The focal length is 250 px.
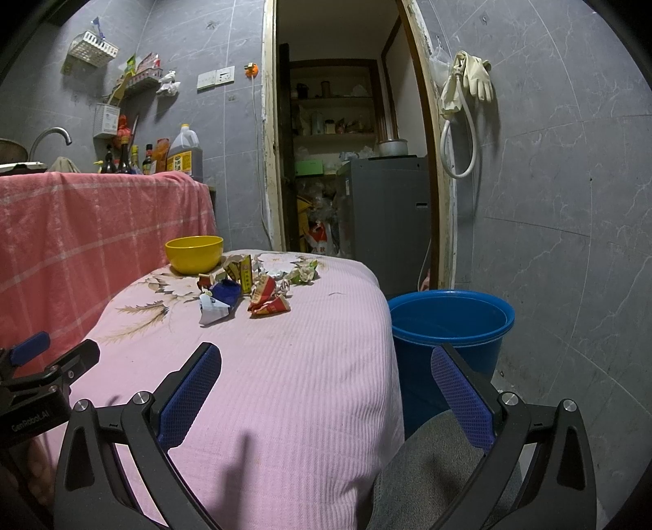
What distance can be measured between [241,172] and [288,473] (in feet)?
3.142

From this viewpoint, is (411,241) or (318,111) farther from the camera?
(318,111)

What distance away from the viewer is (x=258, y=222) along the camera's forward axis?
3.035 feet

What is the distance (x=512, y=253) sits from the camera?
27.00 inches

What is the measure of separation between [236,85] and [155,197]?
648mm

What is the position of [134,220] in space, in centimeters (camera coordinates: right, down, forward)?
(-40.1, -10.8, 41.4)

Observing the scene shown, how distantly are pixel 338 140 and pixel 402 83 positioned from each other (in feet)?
2.642

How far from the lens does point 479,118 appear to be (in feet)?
2.332

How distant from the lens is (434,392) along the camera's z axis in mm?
361

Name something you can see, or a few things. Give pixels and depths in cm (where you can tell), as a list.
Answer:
- blue bucket (448,326): 53.3 cm
- grey tiled wall (570,204)

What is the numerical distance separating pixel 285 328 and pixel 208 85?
3.515 ft

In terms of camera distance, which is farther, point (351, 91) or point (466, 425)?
point (351, 91)

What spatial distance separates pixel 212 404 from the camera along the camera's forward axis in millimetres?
152

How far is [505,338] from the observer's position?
0.727 metres

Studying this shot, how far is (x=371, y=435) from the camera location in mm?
156

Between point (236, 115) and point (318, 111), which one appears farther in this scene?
point (318, 111)

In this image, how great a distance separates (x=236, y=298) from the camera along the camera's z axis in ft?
1.092

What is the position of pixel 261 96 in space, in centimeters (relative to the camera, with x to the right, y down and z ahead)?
(-24.6, -69.2, 79.7)
